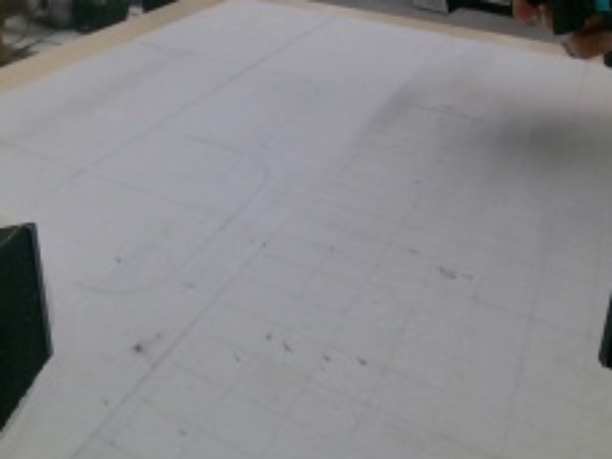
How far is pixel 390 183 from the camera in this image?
0.367 metres

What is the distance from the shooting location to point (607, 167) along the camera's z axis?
41.0 centimetres

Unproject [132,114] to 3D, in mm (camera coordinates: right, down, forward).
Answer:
(-128, -85, 421)

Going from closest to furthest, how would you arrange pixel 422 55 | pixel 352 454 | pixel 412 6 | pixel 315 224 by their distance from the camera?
pixel 352 454, pixel 315 224, pixel 422 55, pixel 412 6

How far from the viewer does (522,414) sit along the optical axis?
8.95 inches

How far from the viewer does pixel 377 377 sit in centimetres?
23.5

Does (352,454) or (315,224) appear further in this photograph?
(315,224)

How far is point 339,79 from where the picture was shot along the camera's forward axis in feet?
1.689

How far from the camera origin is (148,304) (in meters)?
0.256

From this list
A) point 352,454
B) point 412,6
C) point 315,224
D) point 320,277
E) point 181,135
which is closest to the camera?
point 352,454

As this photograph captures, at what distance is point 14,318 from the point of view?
0.080m

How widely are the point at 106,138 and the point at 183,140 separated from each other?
52mm

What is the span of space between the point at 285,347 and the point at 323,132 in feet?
0.706

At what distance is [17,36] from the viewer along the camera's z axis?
7.900ft

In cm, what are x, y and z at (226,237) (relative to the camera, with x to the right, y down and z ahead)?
(-4.2, 0.4, 30.5)

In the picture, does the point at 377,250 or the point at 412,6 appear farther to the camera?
the point at 412,6

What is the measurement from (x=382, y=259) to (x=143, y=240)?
0.123 meters

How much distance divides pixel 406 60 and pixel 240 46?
0.164 meters

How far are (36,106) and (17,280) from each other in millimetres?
387

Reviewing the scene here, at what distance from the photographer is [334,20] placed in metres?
0.678

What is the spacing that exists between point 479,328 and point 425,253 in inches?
2.21

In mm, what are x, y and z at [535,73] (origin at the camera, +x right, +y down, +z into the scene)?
(217, -149, 567)

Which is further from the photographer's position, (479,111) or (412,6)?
(412,6)
